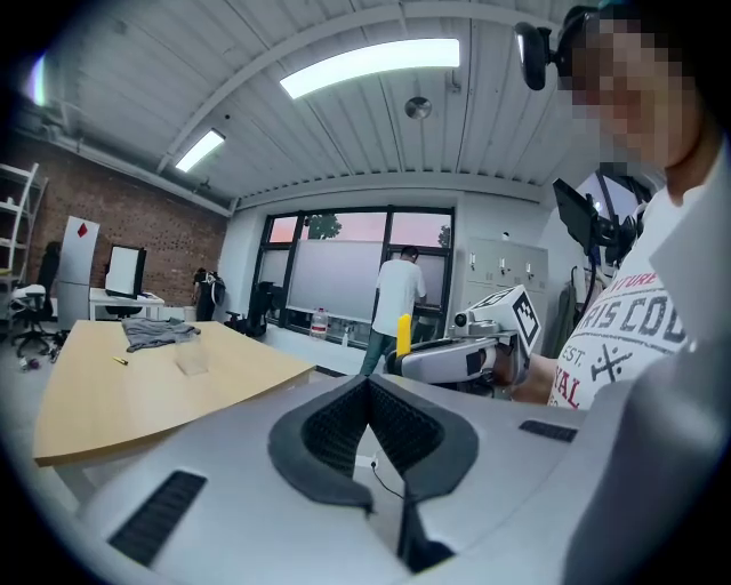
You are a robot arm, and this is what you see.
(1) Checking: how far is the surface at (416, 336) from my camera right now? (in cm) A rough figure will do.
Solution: 227 cm
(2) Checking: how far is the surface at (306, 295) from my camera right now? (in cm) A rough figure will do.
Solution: 289 cm
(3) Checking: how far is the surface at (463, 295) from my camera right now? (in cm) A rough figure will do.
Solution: 147 cm
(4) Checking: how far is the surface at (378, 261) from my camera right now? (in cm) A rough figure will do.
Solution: 254 cm
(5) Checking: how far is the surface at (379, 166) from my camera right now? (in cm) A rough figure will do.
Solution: 211 cm
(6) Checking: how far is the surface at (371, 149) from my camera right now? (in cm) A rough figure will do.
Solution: 181 cm
